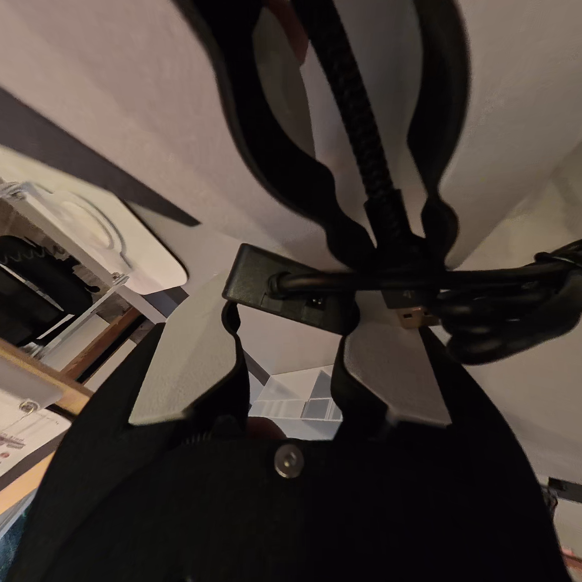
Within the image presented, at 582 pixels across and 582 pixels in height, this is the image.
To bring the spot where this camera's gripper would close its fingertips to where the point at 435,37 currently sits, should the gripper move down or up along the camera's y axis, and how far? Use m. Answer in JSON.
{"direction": "up", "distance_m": 0.019}

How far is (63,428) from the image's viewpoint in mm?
230

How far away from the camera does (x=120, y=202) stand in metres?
0.251

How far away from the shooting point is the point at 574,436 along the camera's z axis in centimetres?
25.8

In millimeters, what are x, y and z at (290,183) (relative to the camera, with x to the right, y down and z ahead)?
(0, -20, 45)

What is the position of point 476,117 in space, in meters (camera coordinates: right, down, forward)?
(0.023, -0.022, 0.030)

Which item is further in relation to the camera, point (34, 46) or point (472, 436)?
point (472, 436)

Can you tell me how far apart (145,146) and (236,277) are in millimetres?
52

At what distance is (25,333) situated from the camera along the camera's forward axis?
1.472 meters

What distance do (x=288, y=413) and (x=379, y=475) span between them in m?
0.306

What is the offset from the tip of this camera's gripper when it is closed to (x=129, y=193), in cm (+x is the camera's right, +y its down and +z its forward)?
(-2.9, -0.7, -9.8)

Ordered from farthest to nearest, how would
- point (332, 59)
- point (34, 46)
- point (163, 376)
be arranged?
point (163, 376) → point (332, 59) → point (34, 46)

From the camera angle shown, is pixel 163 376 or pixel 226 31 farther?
pixel 163 376

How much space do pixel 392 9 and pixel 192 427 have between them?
0.174 meters

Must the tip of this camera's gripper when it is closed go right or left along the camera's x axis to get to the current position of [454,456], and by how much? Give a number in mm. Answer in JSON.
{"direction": "right", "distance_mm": 35}

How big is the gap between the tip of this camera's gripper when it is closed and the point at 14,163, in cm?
35.3

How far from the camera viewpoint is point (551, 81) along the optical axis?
0.027 metres

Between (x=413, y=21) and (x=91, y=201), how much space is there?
0.315 metres

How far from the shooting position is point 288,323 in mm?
306

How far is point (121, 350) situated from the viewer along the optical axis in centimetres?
344.4

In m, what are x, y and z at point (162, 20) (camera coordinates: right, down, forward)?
(-0.012, -0.026, 0.023)

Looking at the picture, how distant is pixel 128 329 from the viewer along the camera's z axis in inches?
65.39

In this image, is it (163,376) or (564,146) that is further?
(163,376)

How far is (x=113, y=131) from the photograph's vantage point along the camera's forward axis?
0.111 ft

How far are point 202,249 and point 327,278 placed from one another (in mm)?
226

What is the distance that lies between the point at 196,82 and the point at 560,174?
0.176 m

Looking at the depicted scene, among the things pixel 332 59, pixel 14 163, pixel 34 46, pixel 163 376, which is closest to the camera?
pixel 34 46
